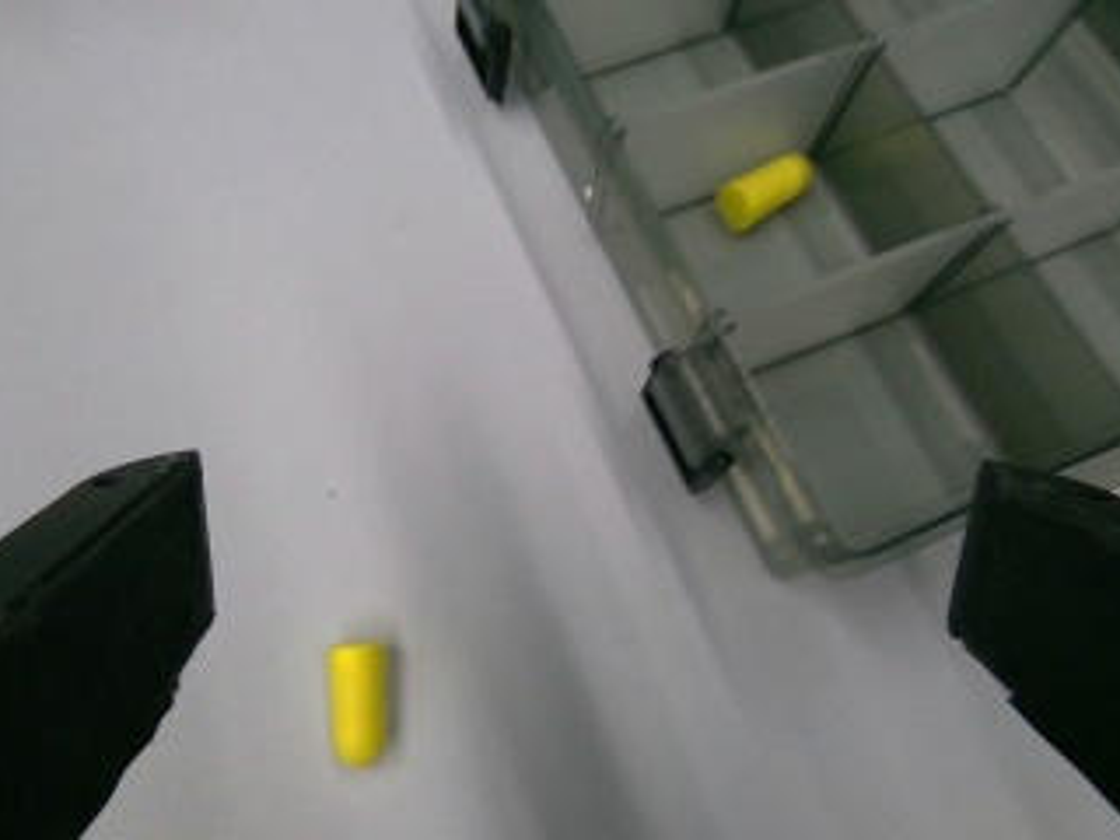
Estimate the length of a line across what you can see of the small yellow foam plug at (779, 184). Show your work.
Real size ≈ 2.4 cm
Edges: (723, 212), (811, 169)
Size in pixels = sqrt((811 - 723)^2 + (212 - 169)^2) = 98 px
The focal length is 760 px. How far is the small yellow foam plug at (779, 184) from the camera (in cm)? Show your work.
Depth = focal length * real size / size in pixels = 760 * 2.4 / 98 = 18.6 cm
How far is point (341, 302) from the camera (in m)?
0.194
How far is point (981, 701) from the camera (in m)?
0.162
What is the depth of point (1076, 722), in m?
0.073
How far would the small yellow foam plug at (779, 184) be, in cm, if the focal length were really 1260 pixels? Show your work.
Depth = focal length * real size / size in pixels = 1260 * 2.4 / 98 = 30.9 cm
